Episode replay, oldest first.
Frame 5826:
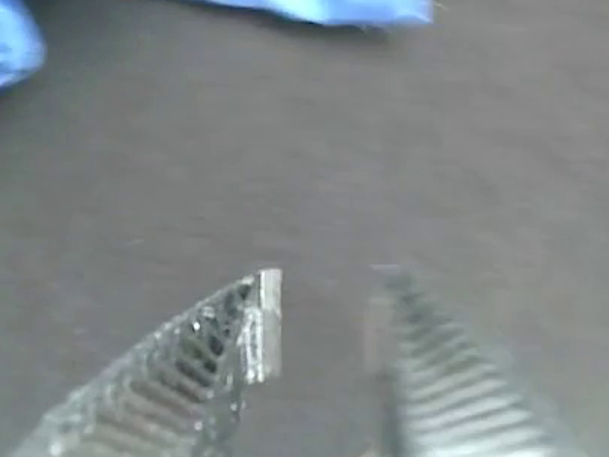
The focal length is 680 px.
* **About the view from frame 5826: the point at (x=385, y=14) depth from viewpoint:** 20 centimetres
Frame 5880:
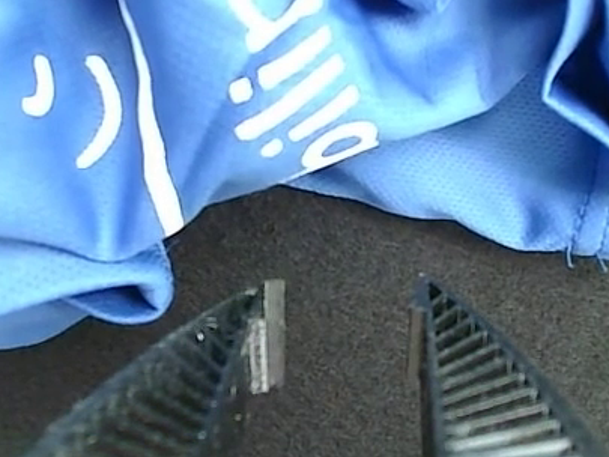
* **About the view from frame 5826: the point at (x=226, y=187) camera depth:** 24 centimetres
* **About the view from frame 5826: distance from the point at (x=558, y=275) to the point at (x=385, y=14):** 11 centimetres
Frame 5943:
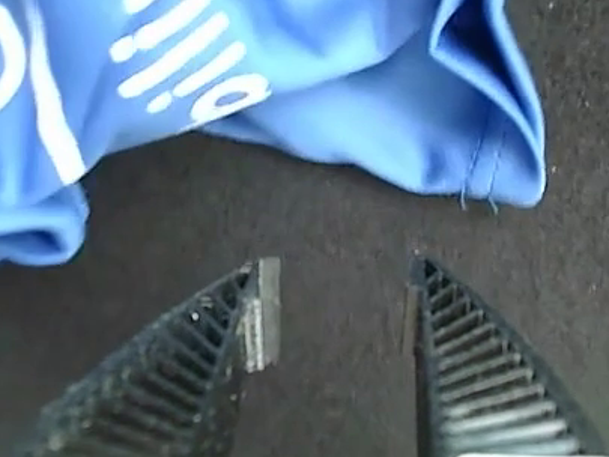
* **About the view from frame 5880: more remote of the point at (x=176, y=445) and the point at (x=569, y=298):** The point at (x=569, y=298)
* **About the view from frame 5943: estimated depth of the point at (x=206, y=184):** 19 centimetres
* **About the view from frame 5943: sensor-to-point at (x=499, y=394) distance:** 10 centimetres
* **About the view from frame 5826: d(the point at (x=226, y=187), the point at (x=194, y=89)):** 3 centimetres
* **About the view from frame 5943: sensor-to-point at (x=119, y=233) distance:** 19 centimetres
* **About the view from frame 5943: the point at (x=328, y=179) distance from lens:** 18 centimetres
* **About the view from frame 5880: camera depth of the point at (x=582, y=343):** 18 centimetres
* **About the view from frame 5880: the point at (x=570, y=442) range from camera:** 9 centimetres
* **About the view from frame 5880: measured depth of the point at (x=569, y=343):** 18 centimetres
